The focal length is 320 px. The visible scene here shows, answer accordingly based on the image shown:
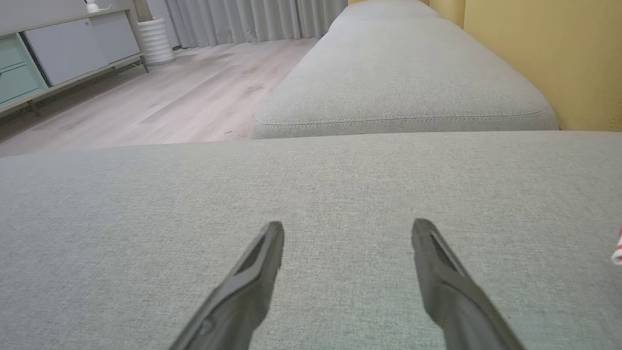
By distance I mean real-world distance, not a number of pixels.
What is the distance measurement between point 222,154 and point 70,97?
270.9 cm

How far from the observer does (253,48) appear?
338.4 cm

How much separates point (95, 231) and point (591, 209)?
394 millimetres

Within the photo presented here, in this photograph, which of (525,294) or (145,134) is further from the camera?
(145,134)

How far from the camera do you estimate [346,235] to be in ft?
0.73

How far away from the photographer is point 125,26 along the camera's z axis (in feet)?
8.87

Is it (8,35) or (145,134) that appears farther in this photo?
(8,35)

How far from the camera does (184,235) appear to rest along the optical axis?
0.25 m

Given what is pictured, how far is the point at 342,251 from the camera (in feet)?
0.69

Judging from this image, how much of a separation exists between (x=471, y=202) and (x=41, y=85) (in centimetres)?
255.4

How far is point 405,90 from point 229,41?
11.847 feet

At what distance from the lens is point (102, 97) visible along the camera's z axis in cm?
238.4

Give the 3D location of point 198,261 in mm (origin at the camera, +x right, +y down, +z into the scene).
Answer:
(-78, 60, 224)

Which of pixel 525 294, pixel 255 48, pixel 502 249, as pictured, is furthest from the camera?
pixel 255 48

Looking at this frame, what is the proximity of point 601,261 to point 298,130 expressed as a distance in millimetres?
469

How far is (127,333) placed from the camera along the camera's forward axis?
0.18 meters

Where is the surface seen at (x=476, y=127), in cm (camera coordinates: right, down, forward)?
(27.4, -7.9, 51.4)

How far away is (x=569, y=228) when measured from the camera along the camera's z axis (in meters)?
0.20

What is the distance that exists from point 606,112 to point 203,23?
396.6 centimetres

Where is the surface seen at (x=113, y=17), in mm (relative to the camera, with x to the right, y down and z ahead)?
(-1458, -1160, 2586)

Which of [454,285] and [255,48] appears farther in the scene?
[255,48]

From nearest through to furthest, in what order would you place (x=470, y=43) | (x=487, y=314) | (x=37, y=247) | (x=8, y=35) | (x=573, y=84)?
(x=487, y=314), (x=37, y=247), (x=573, y=84), (x=470, y=43), (x=8, y=35)

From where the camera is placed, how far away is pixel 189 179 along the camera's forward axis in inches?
13.06
